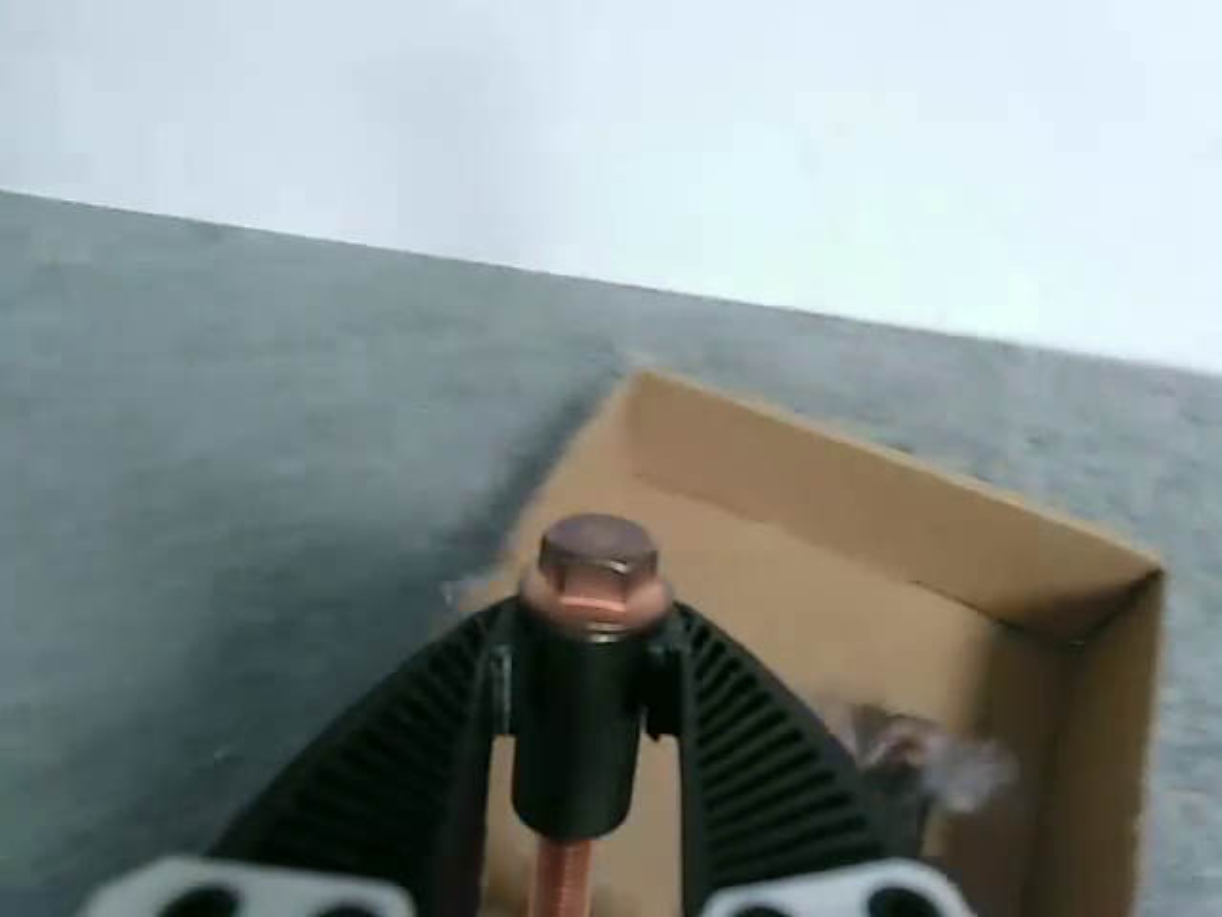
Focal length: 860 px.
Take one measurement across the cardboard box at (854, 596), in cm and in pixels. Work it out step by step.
True span ~ 16.2 cm
Endpoints: (590, 422), (1143, 787)
Span in the image = sqrt((1143 - 590)**2 + (787 - 422)**2) = 663 px
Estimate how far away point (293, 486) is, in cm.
29.3
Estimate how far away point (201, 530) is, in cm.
28.1
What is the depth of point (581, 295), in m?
0.360
